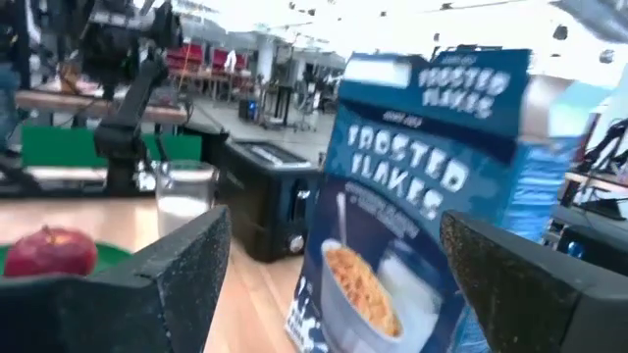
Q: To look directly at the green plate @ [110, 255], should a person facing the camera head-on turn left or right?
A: right
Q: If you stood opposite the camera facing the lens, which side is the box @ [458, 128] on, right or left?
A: left
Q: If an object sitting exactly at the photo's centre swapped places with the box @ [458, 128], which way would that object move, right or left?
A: right
